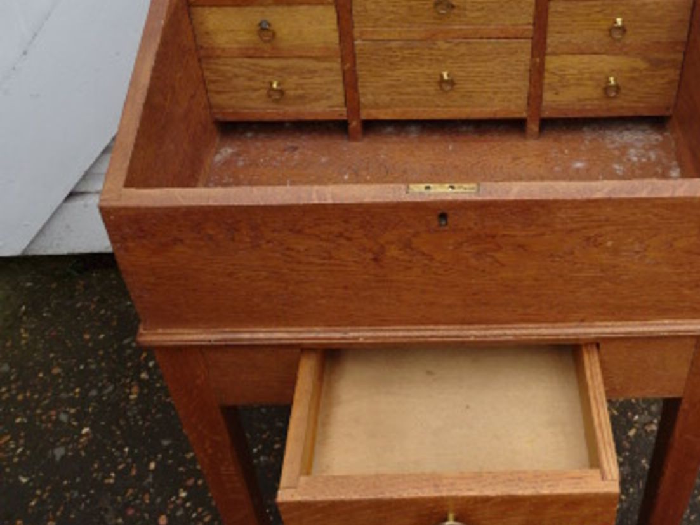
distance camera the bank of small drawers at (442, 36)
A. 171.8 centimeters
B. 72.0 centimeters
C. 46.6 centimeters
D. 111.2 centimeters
D
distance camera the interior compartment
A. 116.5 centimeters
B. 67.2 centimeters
A
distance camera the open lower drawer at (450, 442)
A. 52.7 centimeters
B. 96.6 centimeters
B
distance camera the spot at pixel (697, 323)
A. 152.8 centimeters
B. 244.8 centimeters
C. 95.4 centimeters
C
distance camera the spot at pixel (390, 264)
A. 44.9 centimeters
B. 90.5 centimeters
B
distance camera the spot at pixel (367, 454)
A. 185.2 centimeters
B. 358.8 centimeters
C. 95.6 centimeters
C
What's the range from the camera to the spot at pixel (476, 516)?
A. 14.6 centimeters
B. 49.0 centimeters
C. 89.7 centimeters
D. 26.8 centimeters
C
